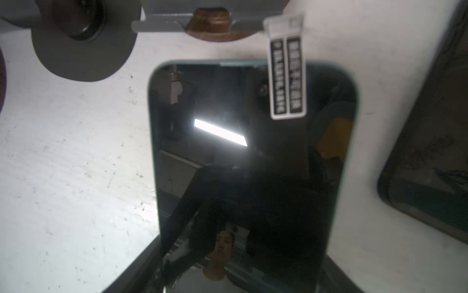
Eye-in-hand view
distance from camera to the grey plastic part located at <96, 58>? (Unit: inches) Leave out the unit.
4.4
